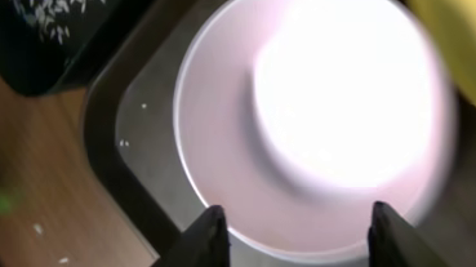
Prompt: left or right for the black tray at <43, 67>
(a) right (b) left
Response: b

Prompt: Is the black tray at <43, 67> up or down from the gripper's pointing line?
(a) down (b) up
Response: a

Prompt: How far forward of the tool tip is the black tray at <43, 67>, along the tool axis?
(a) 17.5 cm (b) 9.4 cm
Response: a

